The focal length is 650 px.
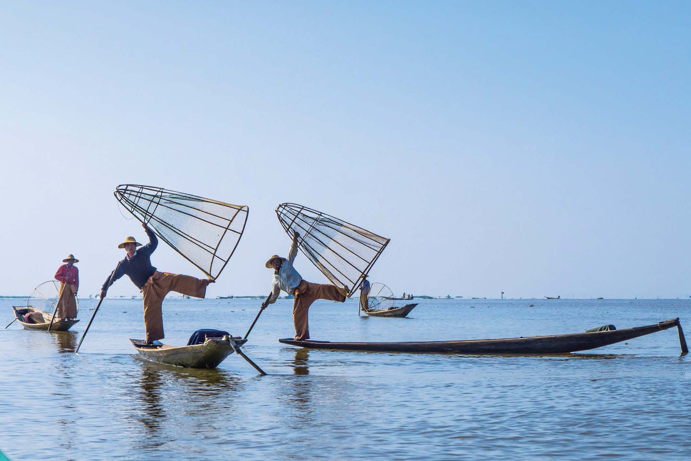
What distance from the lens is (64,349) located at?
16.2 metres

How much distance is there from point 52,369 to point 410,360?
6.94 meters

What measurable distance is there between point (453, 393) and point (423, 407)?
124cm

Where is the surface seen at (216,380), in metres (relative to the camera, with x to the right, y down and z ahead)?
(-2.06, 2.40, 10.46)

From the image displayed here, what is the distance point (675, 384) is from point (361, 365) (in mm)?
5482

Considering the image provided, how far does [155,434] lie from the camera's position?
21.6 ft

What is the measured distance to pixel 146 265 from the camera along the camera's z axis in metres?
11.6

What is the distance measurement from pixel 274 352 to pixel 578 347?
279 inches

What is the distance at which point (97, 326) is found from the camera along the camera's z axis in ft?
104

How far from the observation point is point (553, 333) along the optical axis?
2791 cm

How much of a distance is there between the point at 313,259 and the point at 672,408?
7.43 metres

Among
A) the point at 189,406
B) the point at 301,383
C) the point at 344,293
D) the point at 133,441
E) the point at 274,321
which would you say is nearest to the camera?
the point at 133,441

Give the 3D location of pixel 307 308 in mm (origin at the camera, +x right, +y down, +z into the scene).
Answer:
(-846, 1717, 14461)

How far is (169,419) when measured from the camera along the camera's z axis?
24.1 ft

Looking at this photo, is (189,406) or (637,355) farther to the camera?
(637,355)

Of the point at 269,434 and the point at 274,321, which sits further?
the point at 274,321

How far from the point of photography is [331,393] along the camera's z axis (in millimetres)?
9305

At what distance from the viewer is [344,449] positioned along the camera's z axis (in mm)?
6113

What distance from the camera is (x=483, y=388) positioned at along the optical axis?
32.3 ft

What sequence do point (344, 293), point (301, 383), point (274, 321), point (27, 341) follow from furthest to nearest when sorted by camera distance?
point (274, 321) → point (27, 341) → point (344, 293) → point (301, 383)

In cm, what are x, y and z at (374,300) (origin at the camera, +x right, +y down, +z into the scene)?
(218, 521, 4834)

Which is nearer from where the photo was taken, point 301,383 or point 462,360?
point 301,383

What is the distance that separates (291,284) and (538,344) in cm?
562
